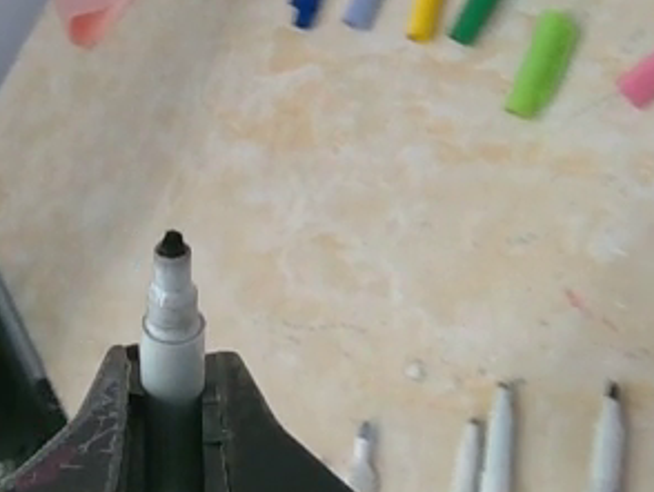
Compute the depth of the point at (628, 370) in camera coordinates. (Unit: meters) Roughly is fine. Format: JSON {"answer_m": 0.30}
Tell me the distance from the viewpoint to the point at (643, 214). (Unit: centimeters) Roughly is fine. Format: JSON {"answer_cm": 31}
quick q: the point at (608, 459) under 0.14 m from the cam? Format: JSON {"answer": false}
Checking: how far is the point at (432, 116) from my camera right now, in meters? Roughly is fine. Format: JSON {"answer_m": 0.39}
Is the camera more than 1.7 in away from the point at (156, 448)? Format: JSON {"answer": true}
